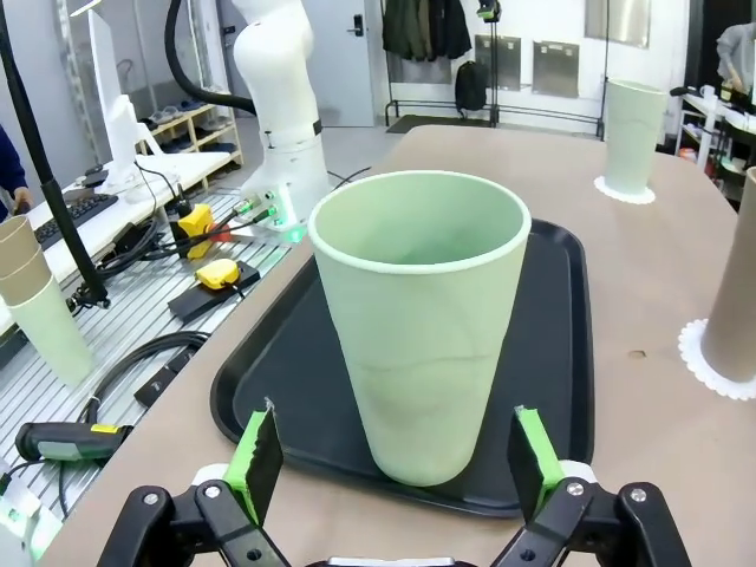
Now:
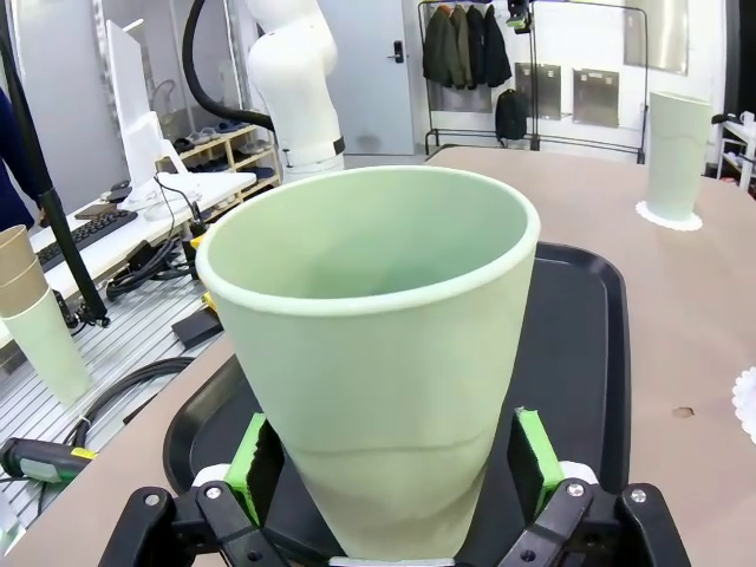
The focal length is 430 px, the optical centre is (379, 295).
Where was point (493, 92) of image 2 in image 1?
[452, 64]
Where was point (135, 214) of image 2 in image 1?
[115, 197]
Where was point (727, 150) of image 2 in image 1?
[686, 121]
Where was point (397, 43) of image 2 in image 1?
[357, 16]
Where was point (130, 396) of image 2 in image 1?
[136, 372]
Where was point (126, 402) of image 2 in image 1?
[133, 377]
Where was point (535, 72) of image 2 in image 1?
[495, 44]
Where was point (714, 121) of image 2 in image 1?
[673, 93]
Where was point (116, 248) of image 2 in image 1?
[101, 232]
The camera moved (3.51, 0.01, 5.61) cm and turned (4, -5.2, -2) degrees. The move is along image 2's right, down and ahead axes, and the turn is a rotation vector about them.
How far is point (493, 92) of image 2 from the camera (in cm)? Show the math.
In image 1: (452, 64)
Lens distortion: too large to triangulate
Depth by eye: about 351.0 cm
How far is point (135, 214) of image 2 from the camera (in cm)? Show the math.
In image 1: (115, 197)
Lens distortion: too large to triangulate
Depth by eye: about 89.8 cm
